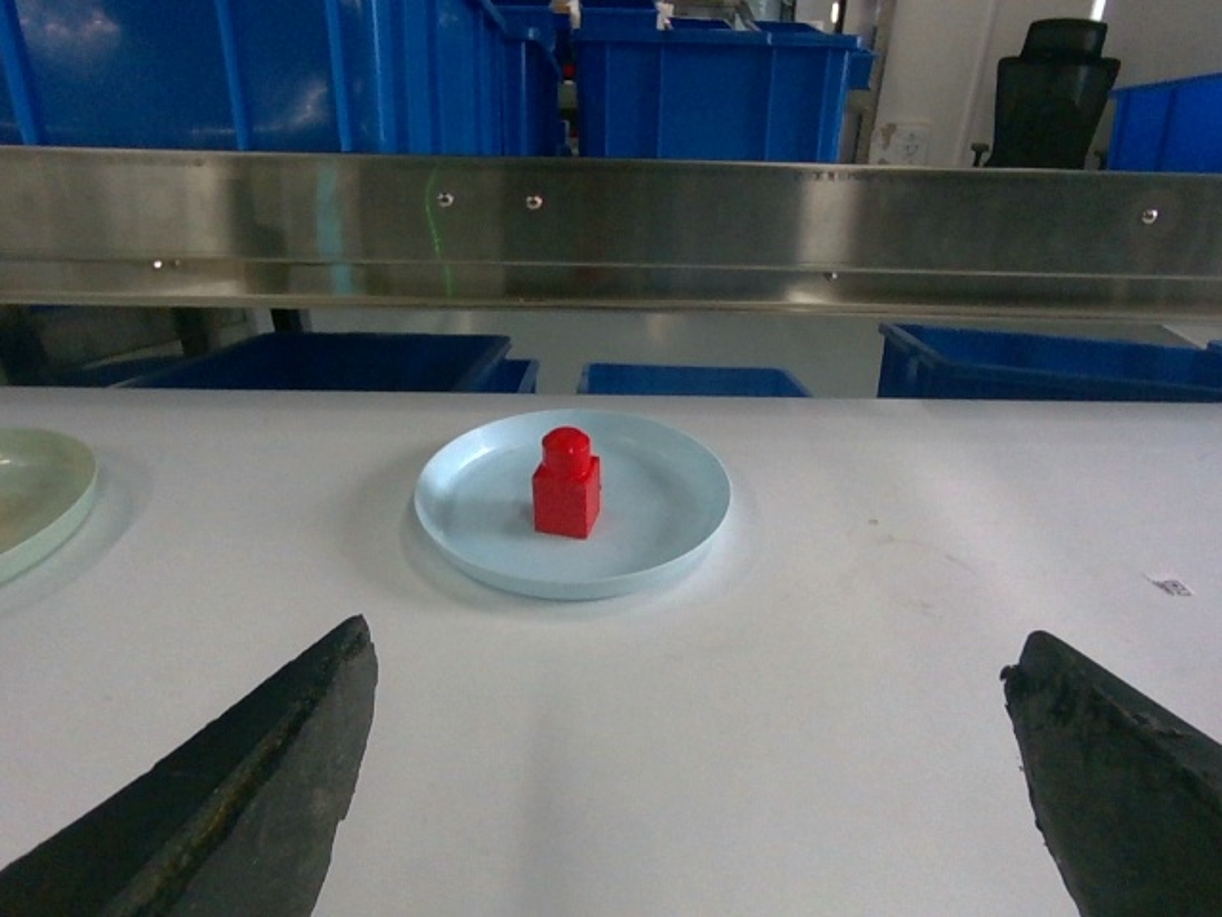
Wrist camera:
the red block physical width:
3.8 cm
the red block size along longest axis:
6.1 cm
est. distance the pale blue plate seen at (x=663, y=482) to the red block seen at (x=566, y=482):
8.9 cm
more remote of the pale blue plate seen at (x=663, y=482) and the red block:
the pale blue plate
